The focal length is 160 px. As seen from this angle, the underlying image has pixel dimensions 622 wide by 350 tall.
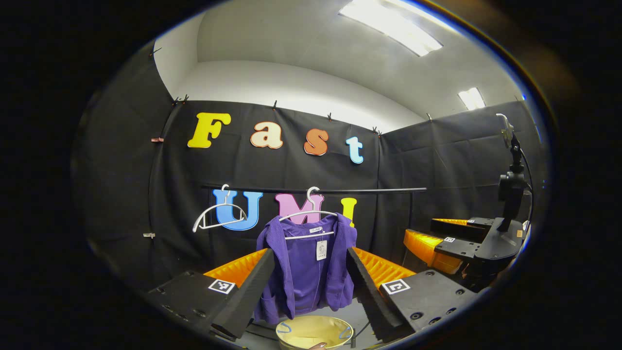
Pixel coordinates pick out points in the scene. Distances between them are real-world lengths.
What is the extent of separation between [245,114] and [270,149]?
0.384 m

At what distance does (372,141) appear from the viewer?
140.4 centimetres

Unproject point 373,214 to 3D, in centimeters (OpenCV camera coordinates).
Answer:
(53.1, 35.4, 121.2)

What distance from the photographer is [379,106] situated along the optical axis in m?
1.993

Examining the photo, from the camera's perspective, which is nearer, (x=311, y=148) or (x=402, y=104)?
(x=311, y=148)

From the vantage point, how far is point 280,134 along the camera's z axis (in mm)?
1098

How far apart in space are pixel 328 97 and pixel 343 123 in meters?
0.737

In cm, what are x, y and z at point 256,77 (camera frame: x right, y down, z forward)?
(-68.3, -142.0, 148.4)

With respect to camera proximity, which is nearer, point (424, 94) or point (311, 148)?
point (311, 148)

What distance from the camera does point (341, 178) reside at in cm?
120.4

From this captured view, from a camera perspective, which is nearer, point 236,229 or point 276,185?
point 236,229

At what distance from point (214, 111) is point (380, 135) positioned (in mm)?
1551

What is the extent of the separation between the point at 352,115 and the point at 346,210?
138.9 centimetres

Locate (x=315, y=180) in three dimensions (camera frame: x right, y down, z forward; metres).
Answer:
(0.035, 0.023, 1.135)

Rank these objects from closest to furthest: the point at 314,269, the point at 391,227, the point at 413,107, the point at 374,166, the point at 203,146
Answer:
1. the point at 314,269
2. the point at 203,146
3. the point at 391,227
4. the point at 374,166
5. the point at 413,107

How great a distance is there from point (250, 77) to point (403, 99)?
247.7 cm

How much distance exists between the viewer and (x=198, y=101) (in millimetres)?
864

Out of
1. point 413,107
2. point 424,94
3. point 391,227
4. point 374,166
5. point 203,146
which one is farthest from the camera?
point 413,107

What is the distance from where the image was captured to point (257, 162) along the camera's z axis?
99.0 cm

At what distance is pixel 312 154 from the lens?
116.6 cm

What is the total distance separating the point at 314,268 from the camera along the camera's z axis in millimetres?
518

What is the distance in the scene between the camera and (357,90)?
1.968 m

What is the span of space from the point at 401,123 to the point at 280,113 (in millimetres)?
1960
